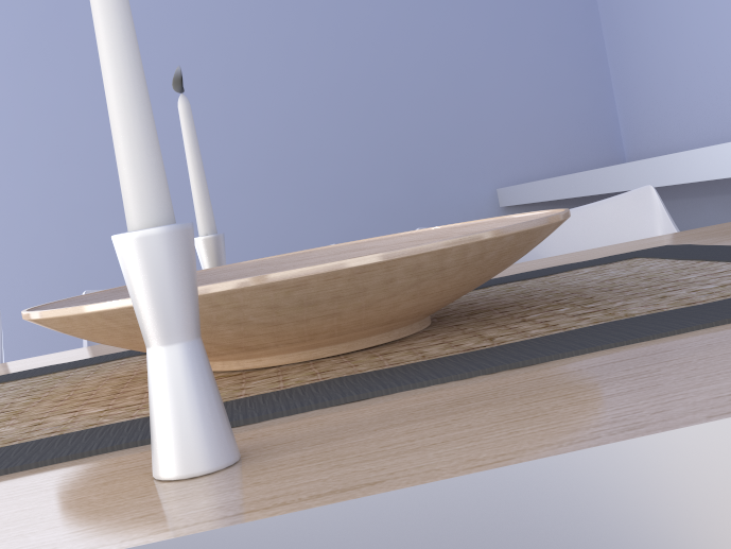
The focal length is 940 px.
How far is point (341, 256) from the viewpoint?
109 centimetres

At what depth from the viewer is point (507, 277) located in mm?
1173

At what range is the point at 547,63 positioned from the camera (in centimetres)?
316

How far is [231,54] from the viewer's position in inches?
119

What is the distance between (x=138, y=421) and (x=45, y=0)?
2.66m

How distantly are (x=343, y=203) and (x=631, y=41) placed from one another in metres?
1.05

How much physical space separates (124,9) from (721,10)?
7.55 ft

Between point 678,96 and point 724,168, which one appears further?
point 678,96

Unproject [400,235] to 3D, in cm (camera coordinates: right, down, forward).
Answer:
(4, -5, 108)

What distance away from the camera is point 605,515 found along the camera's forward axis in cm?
39

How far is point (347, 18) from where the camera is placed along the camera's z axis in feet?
10.1

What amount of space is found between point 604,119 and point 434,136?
23.2 inches

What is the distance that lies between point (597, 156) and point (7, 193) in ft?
6.37

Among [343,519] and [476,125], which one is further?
[476,125]

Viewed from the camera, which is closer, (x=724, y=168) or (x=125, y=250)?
(x=125, y=250)

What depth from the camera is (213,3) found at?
9.88 ft

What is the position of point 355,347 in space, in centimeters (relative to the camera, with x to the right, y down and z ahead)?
(-1, 6, 77)

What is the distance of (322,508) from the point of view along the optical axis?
376 millimetres

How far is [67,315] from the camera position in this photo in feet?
2.24

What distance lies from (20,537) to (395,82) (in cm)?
280

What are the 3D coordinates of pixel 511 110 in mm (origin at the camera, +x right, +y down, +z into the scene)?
(491, -549, 3151)

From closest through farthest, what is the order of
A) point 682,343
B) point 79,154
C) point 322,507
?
point 322,507 → point 682,343 → point 79,154

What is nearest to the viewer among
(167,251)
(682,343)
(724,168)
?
(167,251)
